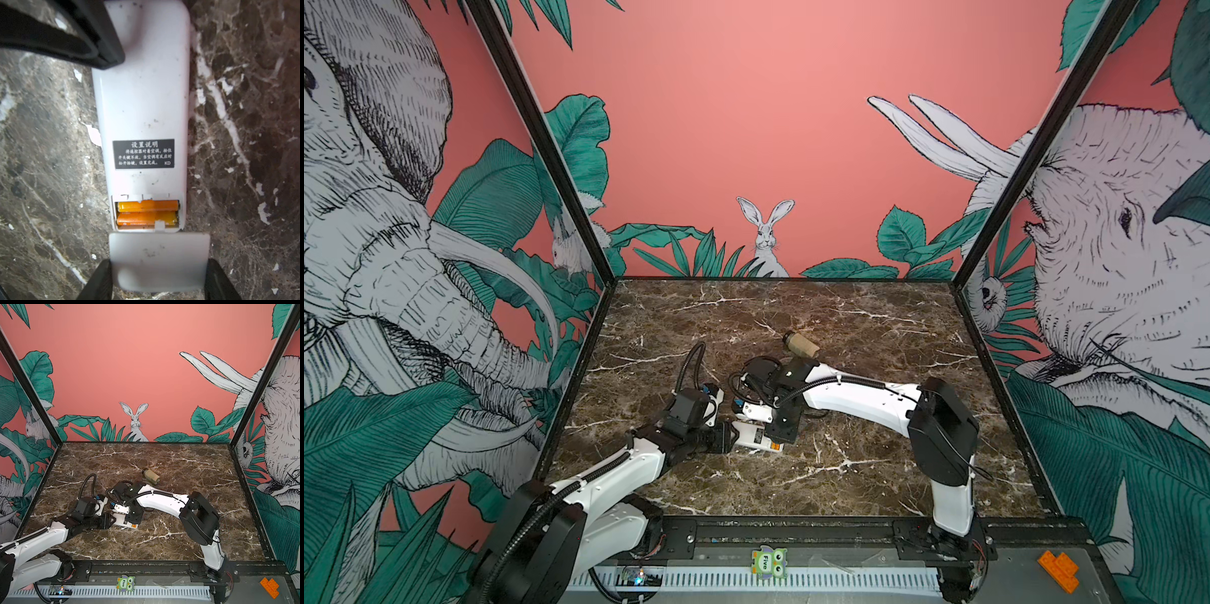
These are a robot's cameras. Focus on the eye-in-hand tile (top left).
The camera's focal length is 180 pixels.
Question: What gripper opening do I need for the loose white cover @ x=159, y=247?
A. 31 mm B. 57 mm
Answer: A

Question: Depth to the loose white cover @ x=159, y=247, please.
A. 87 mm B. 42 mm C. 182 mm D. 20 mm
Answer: A

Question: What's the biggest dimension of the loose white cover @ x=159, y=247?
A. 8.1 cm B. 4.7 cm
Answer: B

